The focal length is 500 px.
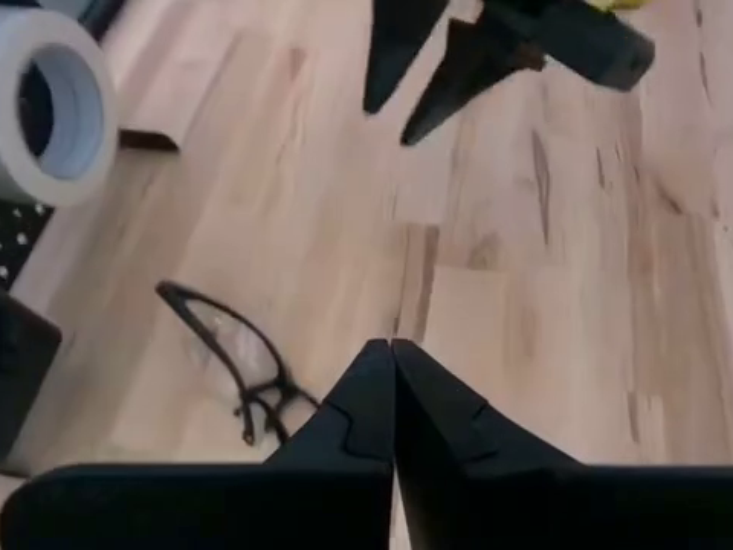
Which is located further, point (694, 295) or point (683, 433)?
point (694, 295)

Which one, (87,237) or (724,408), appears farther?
(87,237)

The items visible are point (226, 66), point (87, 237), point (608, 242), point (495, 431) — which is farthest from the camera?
point (226, 66)

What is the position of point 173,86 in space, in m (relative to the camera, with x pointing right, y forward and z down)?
(-0.174, 0.440, -0.170)

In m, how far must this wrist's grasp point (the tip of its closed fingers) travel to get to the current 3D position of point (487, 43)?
0.179

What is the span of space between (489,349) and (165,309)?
0.214 metres

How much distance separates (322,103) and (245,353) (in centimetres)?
22.1

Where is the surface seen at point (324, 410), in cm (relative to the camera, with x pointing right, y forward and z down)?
(-0.6, 7.2, 2.0)

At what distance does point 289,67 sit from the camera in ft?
1.430

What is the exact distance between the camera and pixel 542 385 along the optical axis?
286 mm

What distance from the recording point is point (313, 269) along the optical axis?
336mm

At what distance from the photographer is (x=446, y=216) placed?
347 millimetres

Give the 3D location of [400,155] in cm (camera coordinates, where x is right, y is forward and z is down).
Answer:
(2.5, 37.7, -9.1)

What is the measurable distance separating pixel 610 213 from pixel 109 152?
13.81 inches

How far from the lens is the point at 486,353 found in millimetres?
298

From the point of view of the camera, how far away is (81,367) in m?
0.316

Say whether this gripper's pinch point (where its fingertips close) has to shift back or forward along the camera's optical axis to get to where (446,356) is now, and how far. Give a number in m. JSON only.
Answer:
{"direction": "forward", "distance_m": 0.189}

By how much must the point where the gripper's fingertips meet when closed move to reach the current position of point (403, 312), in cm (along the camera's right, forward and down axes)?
(1.7, 20.6, 0.4)

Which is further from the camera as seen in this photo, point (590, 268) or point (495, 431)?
point (590, 268)

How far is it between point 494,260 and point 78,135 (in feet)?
0.979

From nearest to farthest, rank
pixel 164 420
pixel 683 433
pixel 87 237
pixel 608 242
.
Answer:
1. pixel 683 433
2. pixel 164 420
3. pixel 608 242
4. pixel 87 237

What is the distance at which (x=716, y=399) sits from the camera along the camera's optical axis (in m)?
0.274

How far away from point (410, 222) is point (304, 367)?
124mm

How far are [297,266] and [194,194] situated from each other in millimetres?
109

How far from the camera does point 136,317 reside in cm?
33.1

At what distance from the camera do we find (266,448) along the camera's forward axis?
282 mm

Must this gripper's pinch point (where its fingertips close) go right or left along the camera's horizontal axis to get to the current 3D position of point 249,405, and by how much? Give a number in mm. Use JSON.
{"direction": "left", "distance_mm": 77}
